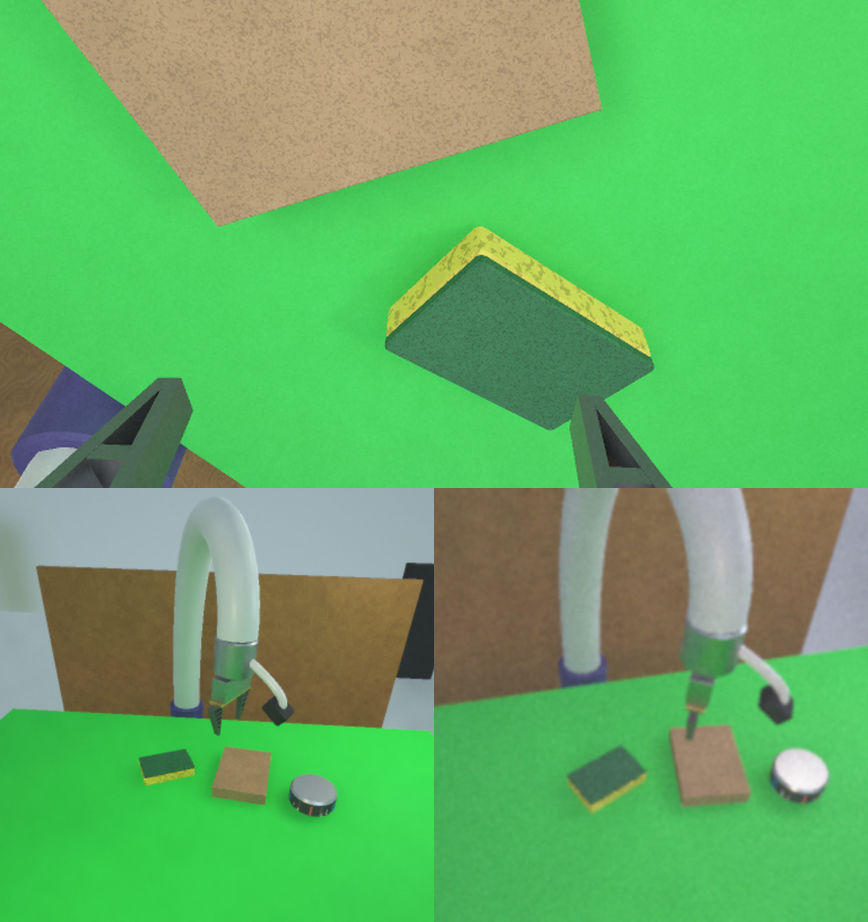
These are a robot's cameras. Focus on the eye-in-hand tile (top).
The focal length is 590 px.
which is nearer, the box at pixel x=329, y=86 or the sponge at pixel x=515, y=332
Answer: The box
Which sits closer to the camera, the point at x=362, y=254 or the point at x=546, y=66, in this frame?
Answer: The point at x=546, y=66
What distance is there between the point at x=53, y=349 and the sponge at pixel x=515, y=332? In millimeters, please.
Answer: 236 mm
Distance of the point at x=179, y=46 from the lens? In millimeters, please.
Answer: 168 mm
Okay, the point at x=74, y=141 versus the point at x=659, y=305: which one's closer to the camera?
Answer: The point at x=74, y=141
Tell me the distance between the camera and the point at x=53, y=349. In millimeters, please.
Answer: 300 mm
